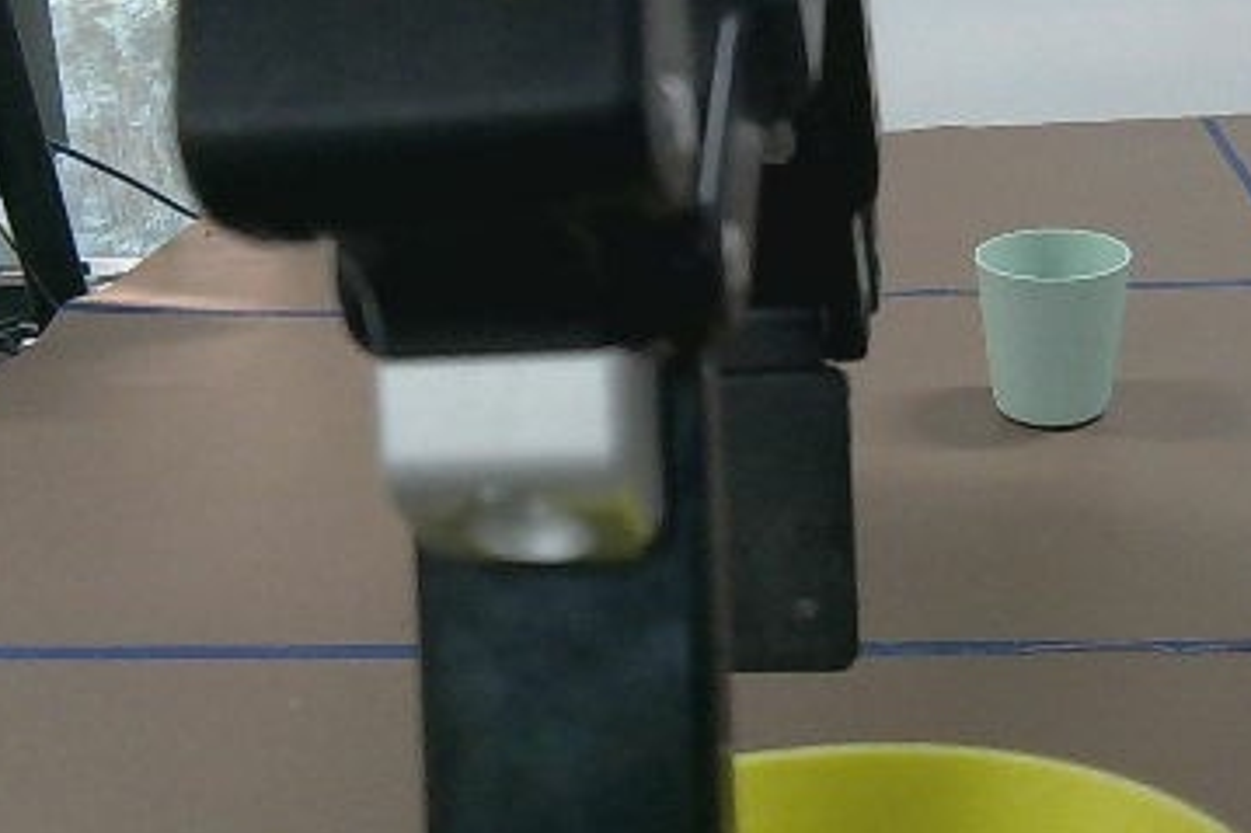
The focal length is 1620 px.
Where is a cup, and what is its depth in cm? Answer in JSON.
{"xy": [1057, 287], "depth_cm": 77.7}
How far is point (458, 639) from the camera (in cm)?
11.5
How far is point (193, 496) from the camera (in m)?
0.806
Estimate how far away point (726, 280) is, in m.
0.110
